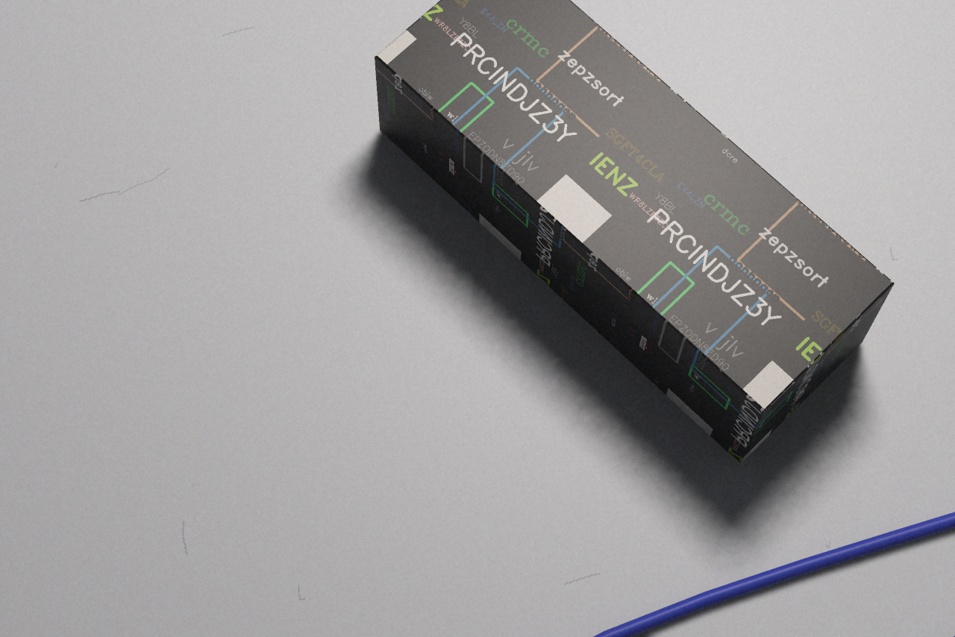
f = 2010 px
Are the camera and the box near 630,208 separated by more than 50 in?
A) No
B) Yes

A

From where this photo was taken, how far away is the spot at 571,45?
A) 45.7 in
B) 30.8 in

B

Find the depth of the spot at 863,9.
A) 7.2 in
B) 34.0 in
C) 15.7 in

B

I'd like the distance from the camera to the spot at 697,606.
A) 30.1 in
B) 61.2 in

A

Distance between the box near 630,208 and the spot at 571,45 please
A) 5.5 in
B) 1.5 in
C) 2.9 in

C

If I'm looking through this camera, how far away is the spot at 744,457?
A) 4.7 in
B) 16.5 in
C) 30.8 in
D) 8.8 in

C

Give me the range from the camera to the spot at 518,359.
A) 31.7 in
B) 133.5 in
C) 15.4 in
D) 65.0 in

A

